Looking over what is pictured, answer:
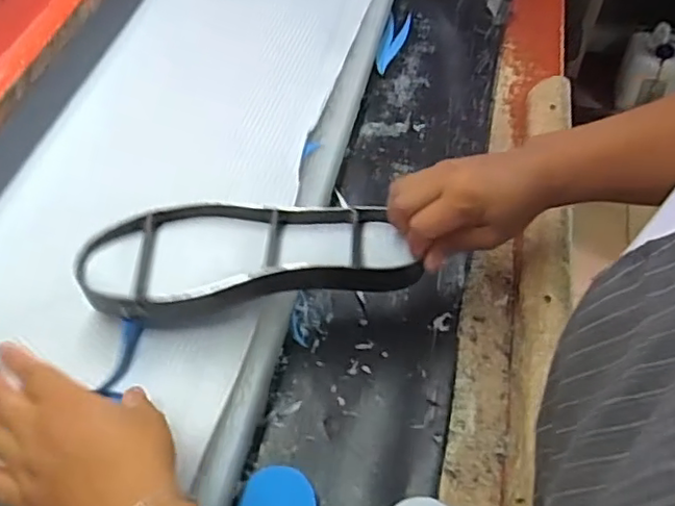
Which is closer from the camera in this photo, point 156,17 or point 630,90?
point 156,17

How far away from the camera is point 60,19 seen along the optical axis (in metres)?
0.659

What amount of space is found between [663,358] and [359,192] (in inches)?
16.34

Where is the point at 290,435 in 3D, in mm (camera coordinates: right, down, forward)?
(-37, 142, 502)

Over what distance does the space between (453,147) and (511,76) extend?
0.127 m

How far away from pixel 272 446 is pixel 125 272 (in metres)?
0.180

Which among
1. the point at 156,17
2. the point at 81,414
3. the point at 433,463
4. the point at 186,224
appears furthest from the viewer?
the point at 156,17

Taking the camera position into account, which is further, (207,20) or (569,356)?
(207,20)

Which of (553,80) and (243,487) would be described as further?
(553,80)

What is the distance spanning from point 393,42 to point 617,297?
59.9cm

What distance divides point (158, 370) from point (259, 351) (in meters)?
0.078

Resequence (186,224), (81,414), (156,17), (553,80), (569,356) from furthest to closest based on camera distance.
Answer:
(156,17)
(553,80)
(186,224)
(81,414)
(569,356)

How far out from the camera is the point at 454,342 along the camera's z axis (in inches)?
21.00

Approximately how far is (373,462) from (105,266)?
0.256 metres

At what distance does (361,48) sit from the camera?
0.736 metres

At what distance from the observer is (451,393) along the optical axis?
0.504m

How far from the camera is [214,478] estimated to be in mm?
464

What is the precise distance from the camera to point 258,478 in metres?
0.476

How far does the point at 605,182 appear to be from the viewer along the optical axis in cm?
47.6

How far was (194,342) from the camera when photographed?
0.504 m

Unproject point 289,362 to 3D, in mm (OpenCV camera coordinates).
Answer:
(-41, 92, 542)

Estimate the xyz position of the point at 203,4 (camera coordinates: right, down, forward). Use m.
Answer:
(-0.179, -0.331, 0.859)

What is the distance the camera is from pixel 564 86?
67.3cm
